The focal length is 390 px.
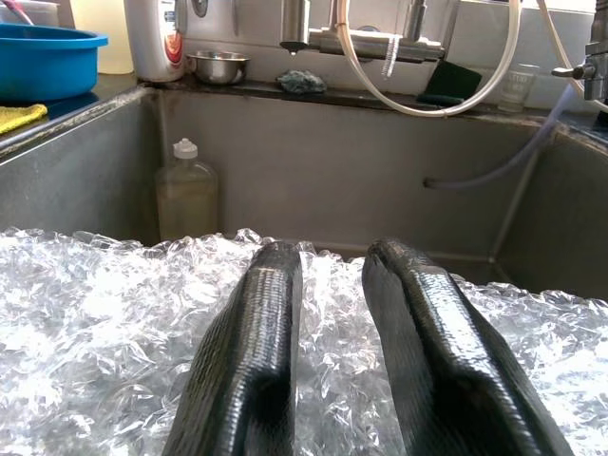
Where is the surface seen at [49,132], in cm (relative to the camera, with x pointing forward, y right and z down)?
(30.4, -20.9, -7.6)

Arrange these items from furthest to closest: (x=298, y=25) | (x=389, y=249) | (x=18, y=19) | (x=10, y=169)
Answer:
(x=18, y=19), (x=298, y=25), (x=10, y=169), (x=389, y=249)

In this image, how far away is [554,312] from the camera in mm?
123

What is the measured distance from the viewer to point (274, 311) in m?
0.065

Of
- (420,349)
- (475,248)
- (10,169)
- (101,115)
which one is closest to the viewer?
(420,349)

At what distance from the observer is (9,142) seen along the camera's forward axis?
0.269 meters

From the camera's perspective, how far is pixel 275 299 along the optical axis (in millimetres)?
67

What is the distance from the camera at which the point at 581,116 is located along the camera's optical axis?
503 mm

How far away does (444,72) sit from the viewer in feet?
1.737

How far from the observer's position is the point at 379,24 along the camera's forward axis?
0.510 meters

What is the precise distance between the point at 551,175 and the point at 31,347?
1.848 feet

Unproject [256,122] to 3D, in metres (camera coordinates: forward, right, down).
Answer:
(0.516, -0.069, -0.142)

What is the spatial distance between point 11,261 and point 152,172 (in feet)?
1.274

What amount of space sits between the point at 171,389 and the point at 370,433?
0.165 feet

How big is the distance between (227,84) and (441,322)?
0.503 m

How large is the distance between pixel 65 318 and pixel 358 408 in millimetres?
84

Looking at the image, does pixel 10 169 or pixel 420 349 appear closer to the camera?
pixel 420 349

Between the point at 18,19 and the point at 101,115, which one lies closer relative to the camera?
the point at 101,115

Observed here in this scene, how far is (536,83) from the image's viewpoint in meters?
0.524

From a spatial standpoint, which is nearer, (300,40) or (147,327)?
(147,327)

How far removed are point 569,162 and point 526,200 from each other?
3.41 inches

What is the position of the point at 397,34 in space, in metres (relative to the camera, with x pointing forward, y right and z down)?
(0.491, 0.118, -0.251)

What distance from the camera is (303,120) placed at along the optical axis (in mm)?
513
